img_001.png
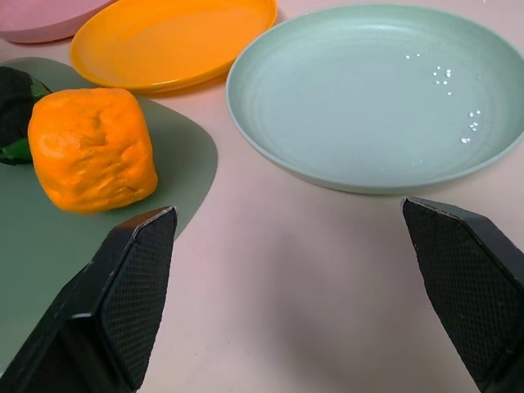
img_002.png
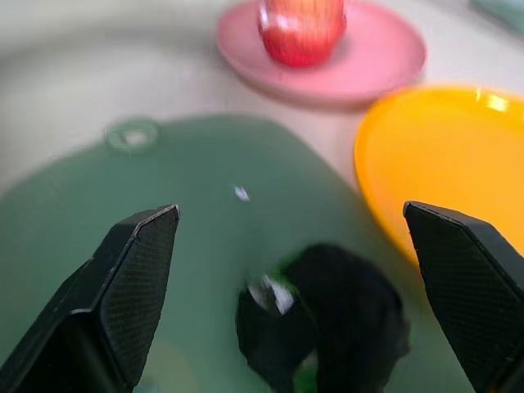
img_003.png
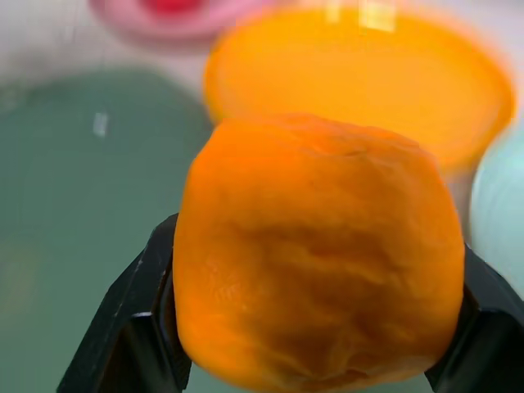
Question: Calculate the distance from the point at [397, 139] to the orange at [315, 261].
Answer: 32 mm

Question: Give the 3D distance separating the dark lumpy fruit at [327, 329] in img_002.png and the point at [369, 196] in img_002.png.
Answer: 83 mm

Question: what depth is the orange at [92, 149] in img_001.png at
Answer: 154 mm

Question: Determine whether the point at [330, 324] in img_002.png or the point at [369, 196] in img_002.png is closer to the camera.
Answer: The point at [330, 324] in img_002.png

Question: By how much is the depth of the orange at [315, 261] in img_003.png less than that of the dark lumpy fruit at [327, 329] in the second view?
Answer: 86 mm

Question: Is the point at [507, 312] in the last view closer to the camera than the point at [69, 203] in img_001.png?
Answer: Yes

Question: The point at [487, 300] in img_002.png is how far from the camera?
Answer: 64 mm

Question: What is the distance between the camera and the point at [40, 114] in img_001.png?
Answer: 151 mm

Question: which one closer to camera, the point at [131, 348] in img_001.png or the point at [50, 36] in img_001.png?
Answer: The point at [131, 348] in img_001.png

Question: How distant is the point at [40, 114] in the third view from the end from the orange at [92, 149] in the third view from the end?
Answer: 29 mm

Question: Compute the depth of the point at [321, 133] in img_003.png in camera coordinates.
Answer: 64 mm

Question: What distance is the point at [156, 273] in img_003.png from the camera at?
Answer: 65 mm

